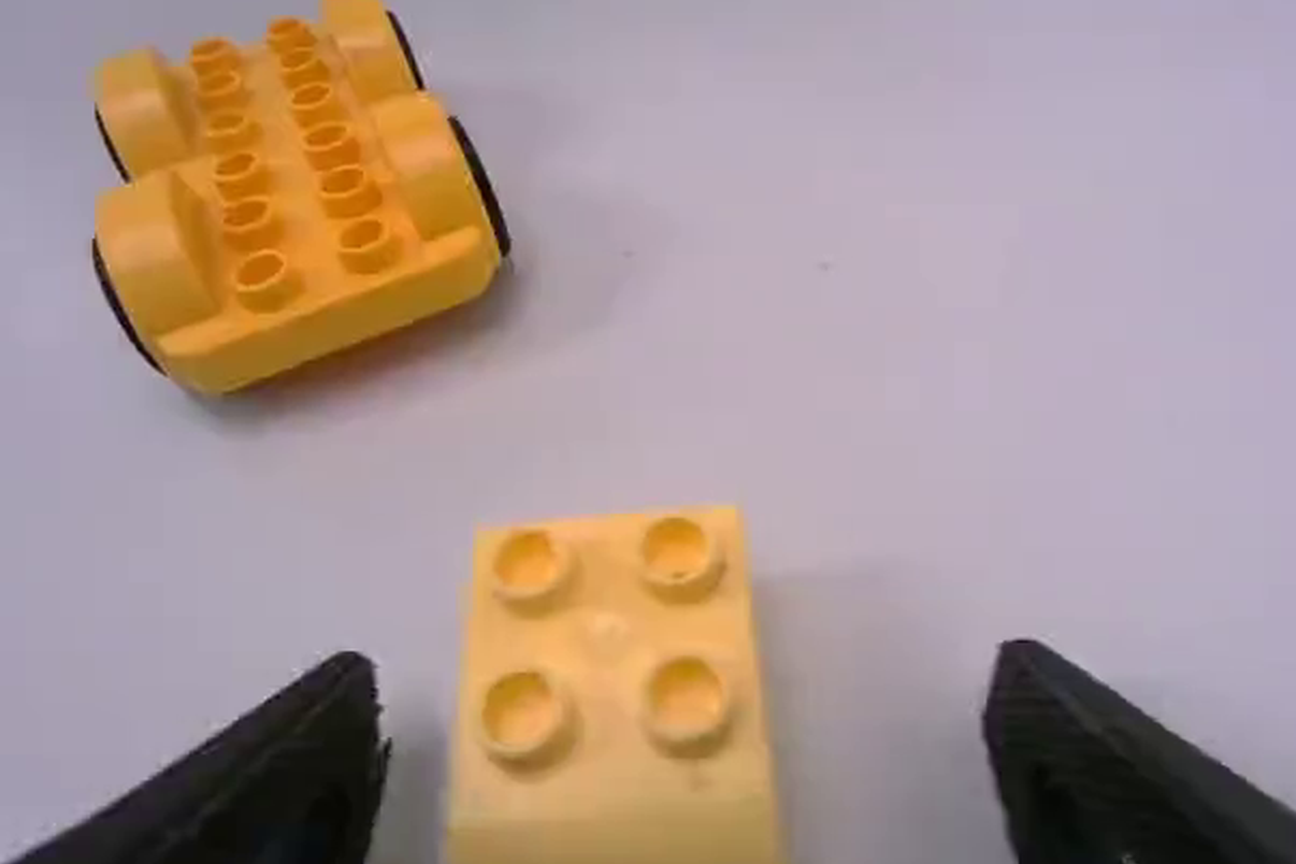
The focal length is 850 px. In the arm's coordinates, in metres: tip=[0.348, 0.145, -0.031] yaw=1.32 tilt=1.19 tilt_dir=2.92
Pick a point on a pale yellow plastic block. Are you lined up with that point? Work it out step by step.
Pale yellow plastic block: at (609, 753)
Spot straight below the gripper: (688, 694)
Gap right in the image: about -0.007 m
Gap up in the image: about -0.010 m
Image right, in the arm's axes = (cos(yaw), sin(yaw)) = (cos(1.32), sin(1.32)) = (0.248, 0.969)
Image up, in the arm's axes = (-sin(yaw), cos(yaw)) = (-0.969, 0.248)
Move = gap right * image right + gap up * image up = -0.007 * (0.248, 0.969) + (-0.010) * (-0.969, 0.248) = (0.008, -0.009) m
New position = tip + move = (0.348, 0.145) + (0.008, -0.009) = (0.356, 0.136) m
Length of the move = sqrt(0.008^2 + (-0.009)^2) = 0.012 m
Lined up (within 0.02 m)? 0.012 < 0.02, so yes
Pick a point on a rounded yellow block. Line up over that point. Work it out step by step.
Rounded yellow block: at (142, 108)
Spot straight below the gripper: (688, 694)
Gap right in the image: about -0.099 m
Gap up in the image: about 0.103 m
Image right, in the arm's axes = (cos(yaw), sin(yaw)) = (cos(1.32), sin(1.32)) = (0.248, 0.969)
Image up, in the arm's axes = (-sin(yaw), cos(yaw)) = (-0.969, 0.248)
Move = gap right * image right + gap up * image up = -0.099 * (0.248, 0.969) + 0.103 * (-0.969, 0.248) = (-0.124, -0.070) m
New position = tip + move = (0.348, 0.145) + (-0.124, -0.070) = (0.224, 0.075) m
Length of the move = sqrt((-0.124)^2 + (-0.070)^2) = 0.142 m
Lined up before the move (within 0.02 m)? 0.142 >= 0.02, so no
